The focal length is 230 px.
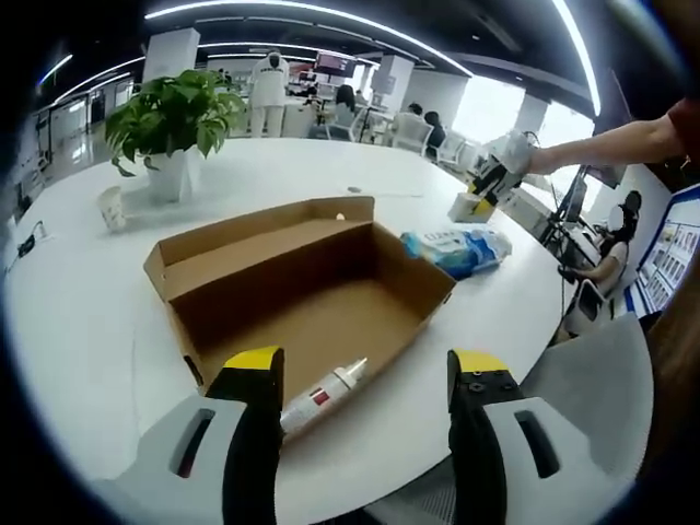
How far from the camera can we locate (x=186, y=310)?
17.4 cm

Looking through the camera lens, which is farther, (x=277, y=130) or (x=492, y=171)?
(x=277, y=130)

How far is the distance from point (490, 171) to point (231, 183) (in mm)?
617

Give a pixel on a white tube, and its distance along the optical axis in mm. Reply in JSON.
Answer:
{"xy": [324, 395], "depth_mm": 192}

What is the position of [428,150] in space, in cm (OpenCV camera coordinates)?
(104.1, -158.6, 321.1)

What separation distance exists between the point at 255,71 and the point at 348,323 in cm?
290.2

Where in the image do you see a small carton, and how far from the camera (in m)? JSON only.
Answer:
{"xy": [473, 207], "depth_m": 0.434}

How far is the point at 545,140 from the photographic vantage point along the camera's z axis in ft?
11.042

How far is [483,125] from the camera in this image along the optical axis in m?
4.477

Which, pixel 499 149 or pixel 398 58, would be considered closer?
pixel 499 149

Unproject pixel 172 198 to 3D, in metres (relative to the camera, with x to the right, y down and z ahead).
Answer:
(-0.440, -0.129, 0.399)

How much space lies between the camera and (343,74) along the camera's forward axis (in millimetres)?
2696

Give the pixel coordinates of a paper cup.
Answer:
[112,207]

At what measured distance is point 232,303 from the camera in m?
0.222

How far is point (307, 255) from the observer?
280 millimetres

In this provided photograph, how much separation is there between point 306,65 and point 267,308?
692.8cm

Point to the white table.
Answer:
[88,317]

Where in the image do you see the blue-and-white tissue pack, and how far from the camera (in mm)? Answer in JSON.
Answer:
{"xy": [457, 251], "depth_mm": 387}

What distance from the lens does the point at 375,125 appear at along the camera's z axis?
3586 mm

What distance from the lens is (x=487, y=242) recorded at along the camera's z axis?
44.3 cm

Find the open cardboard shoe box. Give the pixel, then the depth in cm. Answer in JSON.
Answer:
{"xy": [305, 291], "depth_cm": 31.6}

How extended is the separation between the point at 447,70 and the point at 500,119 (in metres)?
2.242

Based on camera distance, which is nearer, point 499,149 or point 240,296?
point 240,296
